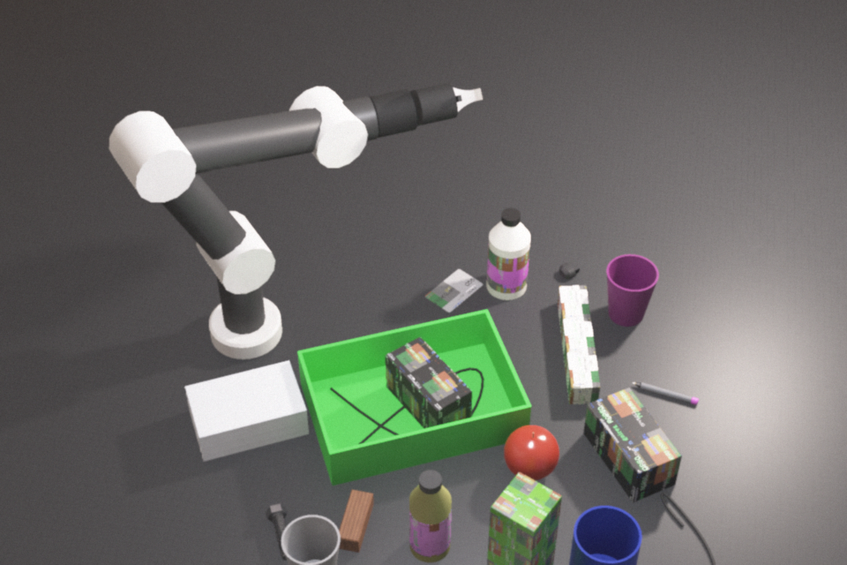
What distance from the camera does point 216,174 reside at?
2428mm

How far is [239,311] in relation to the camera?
207.5 centimetres

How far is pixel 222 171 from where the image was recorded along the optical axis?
2433mm

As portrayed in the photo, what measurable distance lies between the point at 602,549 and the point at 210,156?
0.760 m

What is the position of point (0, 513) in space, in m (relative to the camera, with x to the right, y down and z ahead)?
(-0.599, 0.327, 1.924)

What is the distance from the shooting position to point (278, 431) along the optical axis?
6.541 ft

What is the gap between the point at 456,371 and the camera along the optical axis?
2104 mm

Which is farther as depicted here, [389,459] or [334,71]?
[334,71]

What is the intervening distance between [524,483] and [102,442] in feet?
2.227

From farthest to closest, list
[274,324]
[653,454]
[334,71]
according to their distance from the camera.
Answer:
[334,71] → [274,324] → [653,454]

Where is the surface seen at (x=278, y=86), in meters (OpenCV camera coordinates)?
(-0.278, -0.375, 2.604)

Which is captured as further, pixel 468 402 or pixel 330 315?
pixel 330 315

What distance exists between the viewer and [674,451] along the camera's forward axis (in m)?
1.913

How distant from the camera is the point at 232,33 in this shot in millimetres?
2724

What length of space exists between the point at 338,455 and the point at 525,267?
47.3cm

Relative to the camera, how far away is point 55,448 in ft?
6.574

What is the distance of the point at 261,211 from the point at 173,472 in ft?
1.846
